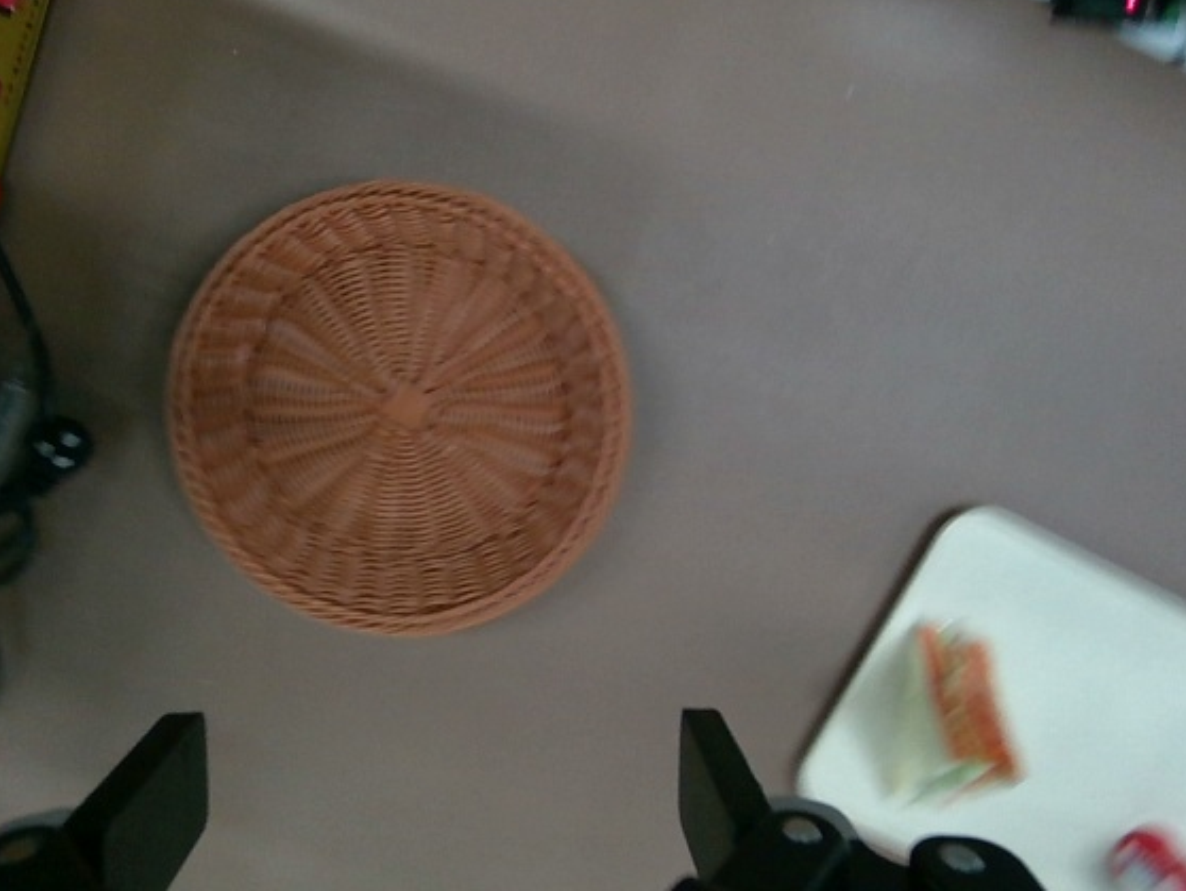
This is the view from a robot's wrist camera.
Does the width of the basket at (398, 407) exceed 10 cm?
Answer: Yes
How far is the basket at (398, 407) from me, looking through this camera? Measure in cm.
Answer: 56.5 cm
